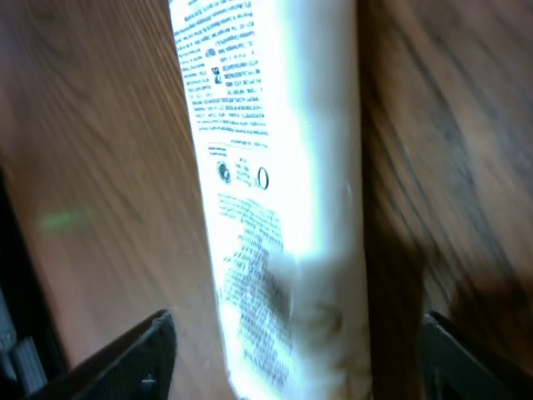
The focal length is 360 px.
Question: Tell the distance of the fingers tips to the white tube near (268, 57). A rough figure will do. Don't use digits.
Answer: three inches

